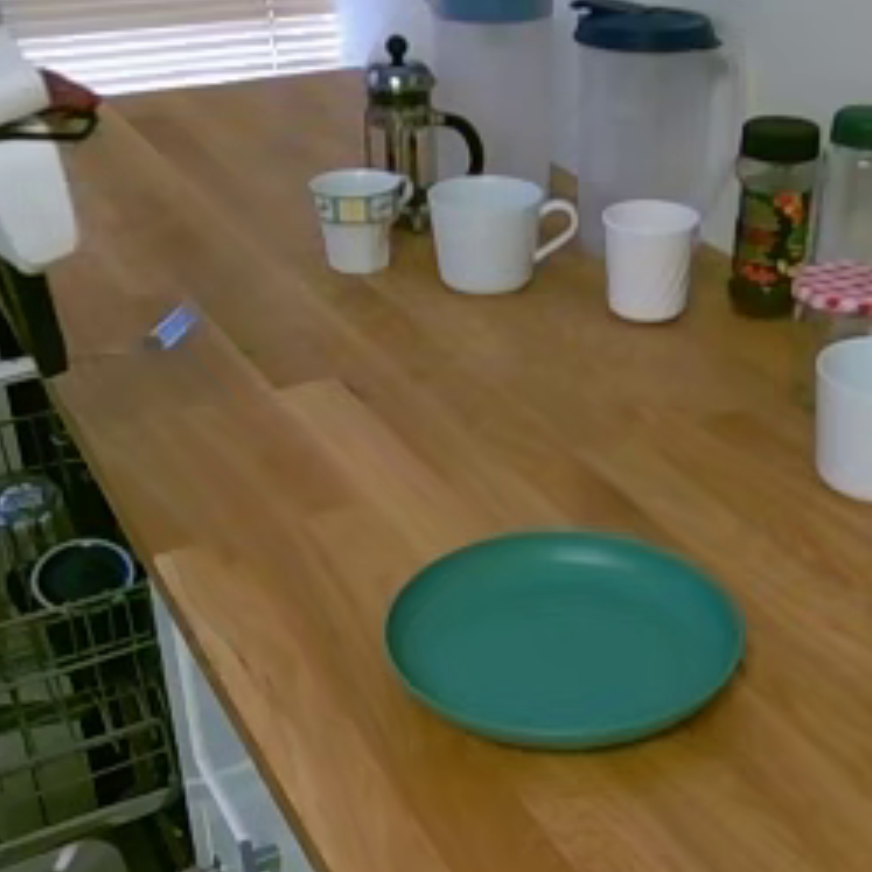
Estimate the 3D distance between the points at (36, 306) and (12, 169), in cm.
13.3
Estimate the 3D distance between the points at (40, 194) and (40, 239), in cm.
2.5
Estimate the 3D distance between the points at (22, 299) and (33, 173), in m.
0.123
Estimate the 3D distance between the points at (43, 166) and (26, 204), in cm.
2.3
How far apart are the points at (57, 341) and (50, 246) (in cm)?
12.8
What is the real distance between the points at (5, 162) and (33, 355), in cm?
16.7
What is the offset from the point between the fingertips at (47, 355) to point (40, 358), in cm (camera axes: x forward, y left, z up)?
-1.3, 0.0, -0.4
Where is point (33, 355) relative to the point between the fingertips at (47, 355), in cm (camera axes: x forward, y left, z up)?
-1.7, 0.3, -0.3
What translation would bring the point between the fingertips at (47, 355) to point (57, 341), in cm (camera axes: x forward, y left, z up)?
-1.3, -1.1, 0.7
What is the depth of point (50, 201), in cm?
74.7
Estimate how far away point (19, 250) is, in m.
0.748
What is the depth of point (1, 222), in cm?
73.7
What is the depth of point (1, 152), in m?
0.728
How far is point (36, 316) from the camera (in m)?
0.855
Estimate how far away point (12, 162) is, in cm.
73.0
